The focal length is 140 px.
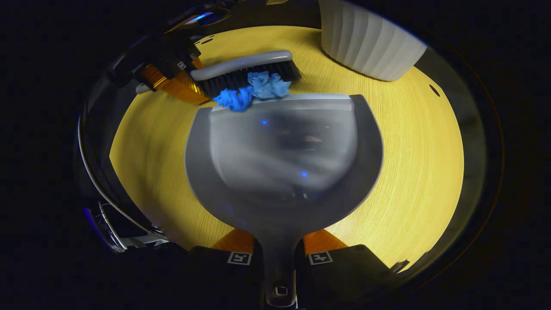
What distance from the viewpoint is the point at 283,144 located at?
0.497ft

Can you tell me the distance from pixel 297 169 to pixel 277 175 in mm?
23

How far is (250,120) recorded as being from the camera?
15.8 cm

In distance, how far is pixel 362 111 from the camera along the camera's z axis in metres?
0.13

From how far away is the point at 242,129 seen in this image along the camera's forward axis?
0.521 ft

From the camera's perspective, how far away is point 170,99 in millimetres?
205

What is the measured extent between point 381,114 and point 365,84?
0.220 ft

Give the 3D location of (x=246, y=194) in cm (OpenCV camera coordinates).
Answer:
(-3.4, 4.7, 14.9)

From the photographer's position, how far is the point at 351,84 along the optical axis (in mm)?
159

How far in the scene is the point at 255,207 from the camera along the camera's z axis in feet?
0.45

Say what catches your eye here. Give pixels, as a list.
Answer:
- yellow tabletop [422,146]

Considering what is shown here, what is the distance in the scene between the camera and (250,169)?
0.15 meters

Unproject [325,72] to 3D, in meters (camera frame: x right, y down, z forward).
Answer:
(0.078, -0.155, 0.168)

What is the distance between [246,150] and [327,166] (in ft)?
0.31

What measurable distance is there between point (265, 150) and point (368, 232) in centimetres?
17.8
